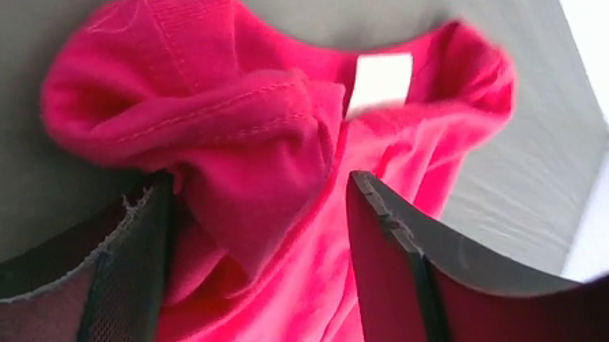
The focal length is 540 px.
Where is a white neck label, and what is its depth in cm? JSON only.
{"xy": [384, 74], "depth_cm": 20.5}
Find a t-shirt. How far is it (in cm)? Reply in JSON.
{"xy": [175, 81], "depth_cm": 12.3}
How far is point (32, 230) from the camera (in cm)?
12.6
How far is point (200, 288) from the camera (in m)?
0.141
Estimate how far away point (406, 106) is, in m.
0.215
